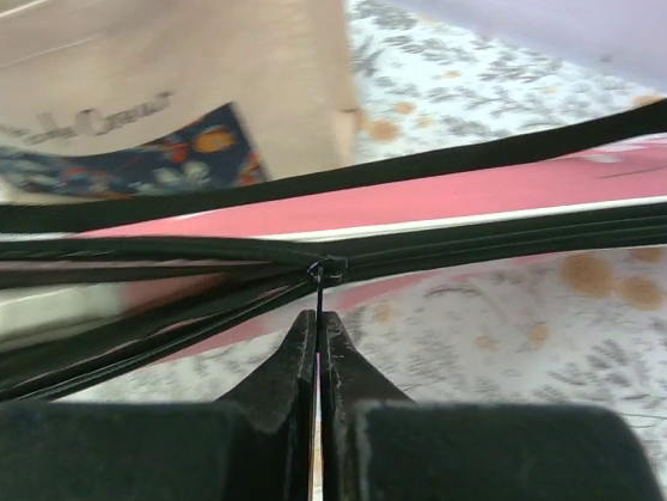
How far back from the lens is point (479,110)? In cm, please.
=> Roughly 47 centimetres from the viewpoint.
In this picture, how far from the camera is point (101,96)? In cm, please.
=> I'd say 24 centimetres.
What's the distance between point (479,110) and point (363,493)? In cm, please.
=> 49 centimetres
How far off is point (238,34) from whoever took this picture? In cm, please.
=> Its depth is about 24 centimetres.
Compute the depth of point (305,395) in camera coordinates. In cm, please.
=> The depth is 8 centimetres.
